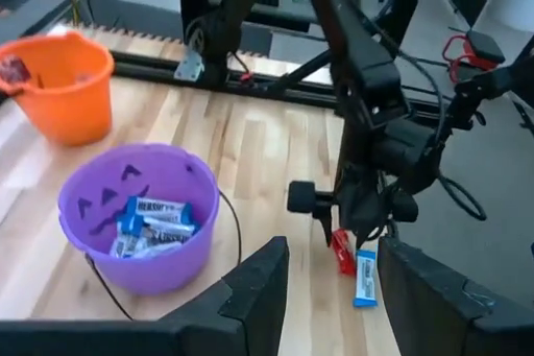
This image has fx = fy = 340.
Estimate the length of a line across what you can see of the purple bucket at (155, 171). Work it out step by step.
Actual size ≈ 17.5 cm
Edges: (96, 264), (198, 158)
Size in pixels = √((198 - 96)² + (264 - 158)²) = 147 px
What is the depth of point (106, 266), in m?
0.354
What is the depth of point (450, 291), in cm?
6.9
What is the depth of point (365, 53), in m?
0.390
